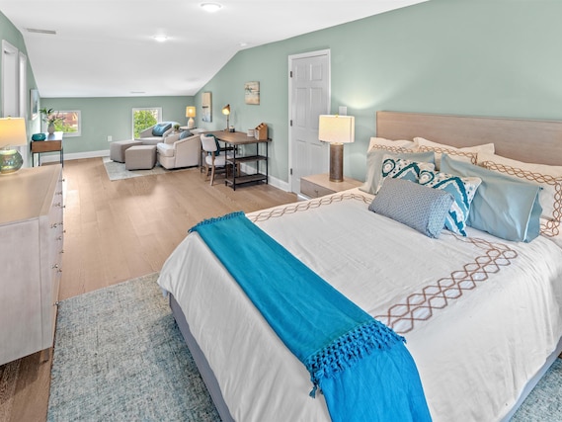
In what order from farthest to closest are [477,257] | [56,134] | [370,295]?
[56,134], [477,257], [370,295]

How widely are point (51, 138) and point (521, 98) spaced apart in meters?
6.31

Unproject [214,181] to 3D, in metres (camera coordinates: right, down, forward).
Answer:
(-1.16, -0.52, 6.09)

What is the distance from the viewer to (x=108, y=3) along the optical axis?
10.5 feet

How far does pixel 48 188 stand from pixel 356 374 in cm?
238

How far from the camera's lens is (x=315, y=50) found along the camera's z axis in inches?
167

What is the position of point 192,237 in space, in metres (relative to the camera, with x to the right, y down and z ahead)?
(-0.54, 0.16, 2.12)

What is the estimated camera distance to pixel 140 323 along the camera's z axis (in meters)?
2.32

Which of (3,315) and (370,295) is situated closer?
(370,295)

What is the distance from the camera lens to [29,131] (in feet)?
16.3

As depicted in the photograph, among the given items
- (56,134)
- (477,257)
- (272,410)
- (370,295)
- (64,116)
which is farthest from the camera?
(64,116)

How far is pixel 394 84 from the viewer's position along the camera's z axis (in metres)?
3.28

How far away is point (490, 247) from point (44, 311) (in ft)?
8.14

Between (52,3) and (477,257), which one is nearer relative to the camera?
(477,257)

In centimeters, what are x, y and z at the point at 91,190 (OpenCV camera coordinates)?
(-302, -33, 553)

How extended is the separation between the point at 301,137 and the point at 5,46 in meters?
3.37

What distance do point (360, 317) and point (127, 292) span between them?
2.04 m

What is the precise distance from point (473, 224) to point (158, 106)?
8.40 meters

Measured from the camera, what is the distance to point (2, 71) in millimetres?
3264

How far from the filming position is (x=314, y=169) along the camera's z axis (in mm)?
4700

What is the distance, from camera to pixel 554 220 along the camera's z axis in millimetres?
2043

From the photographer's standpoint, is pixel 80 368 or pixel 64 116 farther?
pixel 64 116

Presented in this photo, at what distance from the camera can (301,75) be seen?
4.58m
